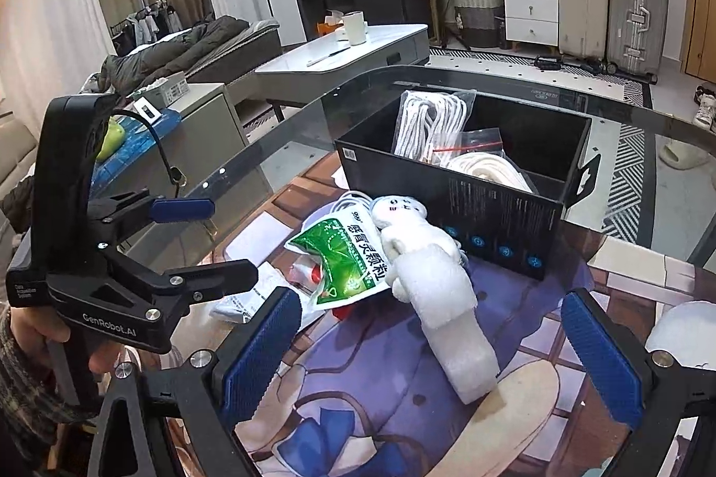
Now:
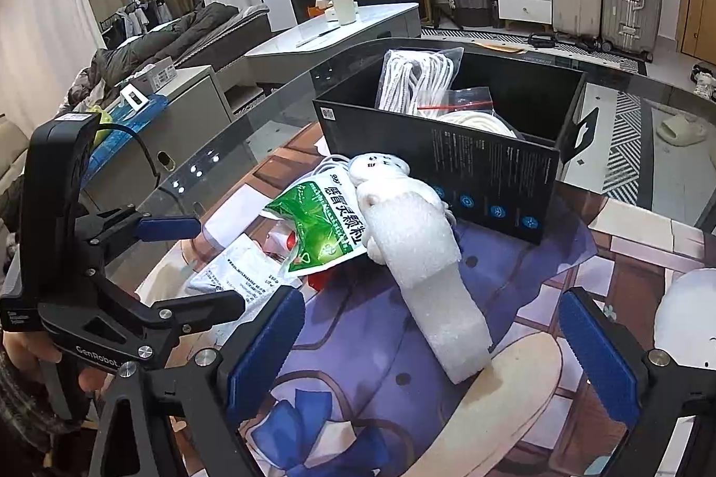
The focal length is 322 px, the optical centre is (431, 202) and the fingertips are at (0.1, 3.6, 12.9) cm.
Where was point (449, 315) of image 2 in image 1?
[466, 349]
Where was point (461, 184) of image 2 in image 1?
[473, 227]
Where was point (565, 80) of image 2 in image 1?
[571, 125]
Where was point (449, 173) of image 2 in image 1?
[463, 216]
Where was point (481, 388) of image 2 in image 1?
[488, 408]
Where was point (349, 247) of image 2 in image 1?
[372, 283]
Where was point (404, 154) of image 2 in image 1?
[421, 195]
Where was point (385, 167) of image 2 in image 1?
[406, 211]
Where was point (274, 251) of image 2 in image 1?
[297, 281]
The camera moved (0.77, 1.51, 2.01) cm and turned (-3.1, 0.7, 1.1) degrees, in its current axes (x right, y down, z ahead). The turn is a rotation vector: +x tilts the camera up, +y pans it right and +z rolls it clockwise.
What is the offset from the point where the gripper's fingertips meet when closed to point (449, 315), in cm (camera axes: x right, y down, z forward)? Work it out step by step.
In image 1: (466, 349)
Lens distortion: too large to triangulate
Depth ≈ 11.2 cm
Right of the camera ≈ 0.6 cm
Down from the camera ≈ 4.1 cm
Offset = (right, down, depth) − fingertips = (0.6, 4.1, 11.2) − (0.1, 3.6, 12.9) = (0.5, 0.5, -1.7) cm
Between the fingers? yes
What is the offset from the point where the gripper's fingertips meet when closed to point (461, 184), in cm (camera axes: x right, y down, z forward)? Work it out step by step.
In image 1: (473, 227)
Lens distortion: small
Corrected for the turn = (473, 227) rotated by (3.1, -0.7, -1.1) degrees = (469, 209)
Parallax in y = 209 − 184 = 25 px
Pixels from centre = 209 − 202 = 7 px
Depth = (focal length × move down − pixels from centre × move ahead) / parallax = (322 × 1.51 − 7 × 2.01) / 25 = (486.22 − 14.07) / 25 = 472.15 / 25 = 18.9 cm
Right of the camera = (x − centre x) × depth / focal length = (461 − 431) × 18.9 / 322 = 1.8 cm
Down from the camera = (y − centre y) × depth / focal length = (184 − 202) × 18.9 / 322 = -1.1 cm
Offset = (right, down, depth) − fingertips = (1.8, -1.1, 18.9) − (0.1, 3.6, 12.9) = (1.7, -4.7, 6.0) cm
Between the fingers? no
